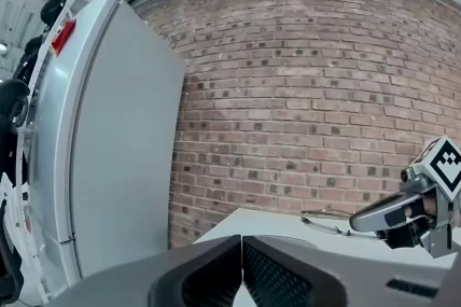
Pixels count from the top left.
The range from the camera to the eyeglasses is 67 centimeters.
